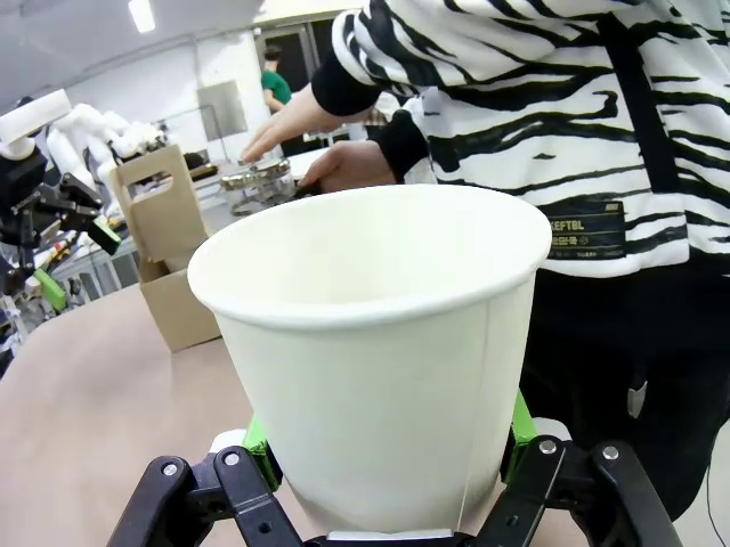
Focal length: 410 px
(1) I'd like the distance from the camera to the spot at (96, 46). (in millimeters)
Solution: 3578 mm.
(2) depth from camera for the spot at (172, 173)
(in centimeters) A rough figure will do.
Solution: 47 cm.
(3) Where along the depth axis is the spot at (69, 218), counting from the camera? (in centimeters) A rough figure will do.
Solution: 34 cm.
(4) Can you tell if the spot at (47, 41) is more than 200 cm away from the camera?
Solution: Yes.
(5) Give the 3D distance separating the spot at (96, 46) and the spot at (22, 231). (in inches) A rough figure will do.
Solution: 203 in.
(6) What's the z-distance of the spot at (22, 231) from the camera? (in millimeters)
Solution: 277 mm.
